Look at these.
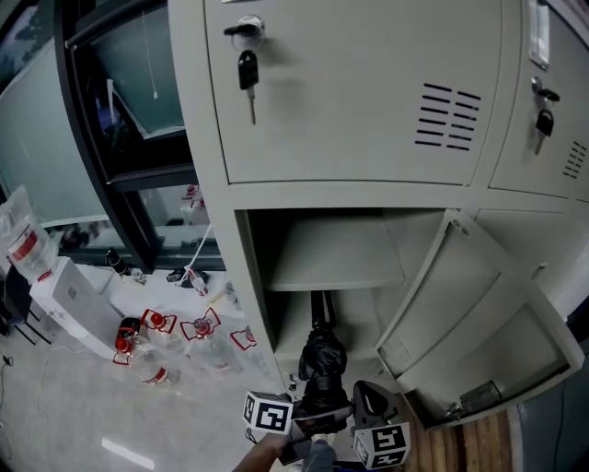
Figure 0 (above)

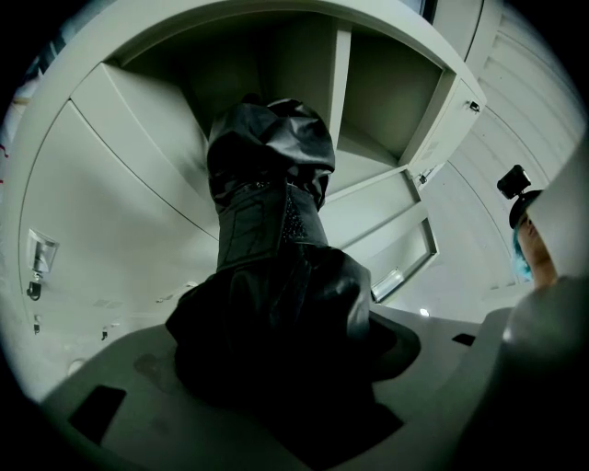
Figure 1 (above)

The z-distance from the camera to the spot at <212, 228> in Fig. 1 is 16.7 cm.
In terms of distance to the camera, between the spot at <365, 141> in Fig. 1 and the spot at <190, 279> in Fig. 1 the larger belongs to the spot at <365, 141> in Fig. 1.
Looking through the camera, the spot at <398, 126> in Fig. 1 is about 23.5 cm away.
